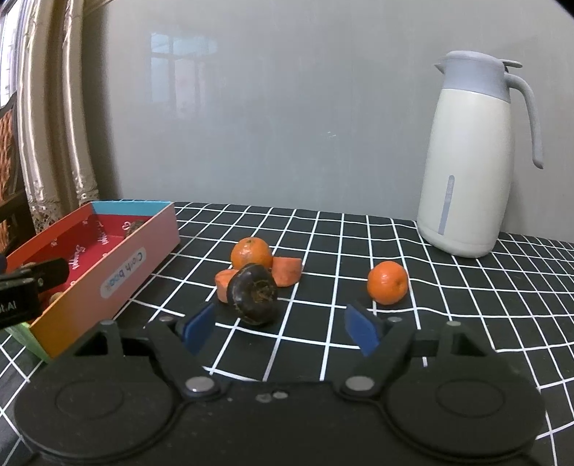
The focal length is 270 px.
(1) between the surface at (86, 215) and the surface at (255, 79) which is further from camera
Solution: surface at (255, 79)
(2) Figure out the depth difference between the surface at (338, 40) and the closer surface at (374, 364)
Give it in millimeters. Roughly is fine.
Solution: 280
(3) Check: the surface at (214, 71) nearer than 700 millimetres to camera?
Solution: yes
